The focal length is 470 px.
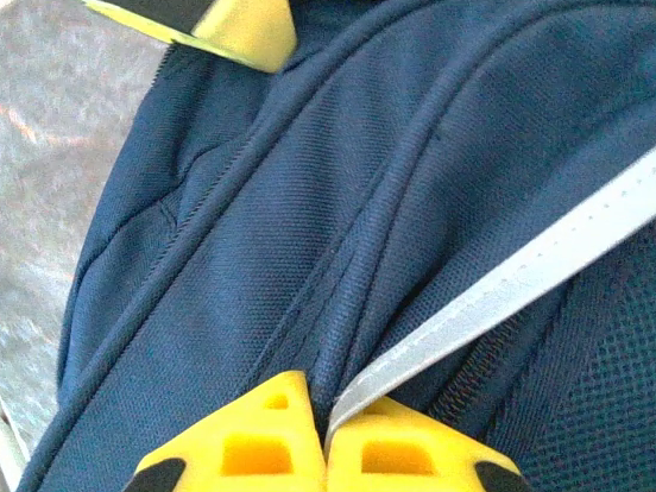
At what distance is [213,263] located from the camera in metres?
0.114

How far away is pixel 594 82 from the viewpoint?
0.337 ft

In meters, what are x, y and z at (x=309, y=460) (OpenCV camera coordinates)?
(-0.003, 0.029, 0.064)

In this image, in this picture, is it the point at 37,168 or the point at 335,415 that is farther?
the point at 37,168

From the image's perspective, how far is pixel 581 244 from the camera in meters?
0.071

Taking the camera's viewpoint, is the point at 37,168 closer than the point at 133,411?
No

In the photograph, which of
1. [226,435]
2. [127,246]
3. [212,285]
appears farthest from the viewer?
[127,246]

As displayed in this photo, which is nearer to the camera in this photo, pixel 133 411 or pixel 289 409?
pixel 289 409

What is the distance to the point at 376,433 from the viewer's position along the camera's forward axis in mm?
72

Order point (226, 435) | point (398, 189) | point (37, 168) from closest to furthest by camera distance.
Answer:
1. point (226, 435)
2. point (398, 189)
3. point (37, 168)

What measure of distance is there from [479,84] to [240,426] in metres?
0.081

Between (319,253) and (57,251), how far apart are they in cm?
34.3

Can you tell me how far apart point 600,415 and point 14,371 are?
380 millimetres

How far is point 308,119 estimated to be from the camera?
0.116 metres

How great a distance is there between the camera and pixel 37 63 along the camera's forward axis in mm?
460

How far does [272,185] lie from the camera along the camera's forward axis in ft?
0.370

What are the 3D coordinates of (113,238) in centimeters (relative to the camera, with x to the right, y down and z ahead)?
(-6.7, -0.2, 14.5)

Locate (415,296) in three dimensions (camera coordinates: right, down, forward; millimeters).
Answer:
(17, 10, 90)

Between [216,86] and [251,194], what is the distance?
0.208 ft

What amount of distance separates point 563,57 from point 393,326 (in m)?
0.072

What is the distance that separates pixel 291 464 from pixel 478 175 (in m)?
0.067

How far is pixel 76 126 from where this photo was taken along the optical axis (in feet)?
1.371

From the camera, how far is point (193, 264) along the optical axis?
115mm
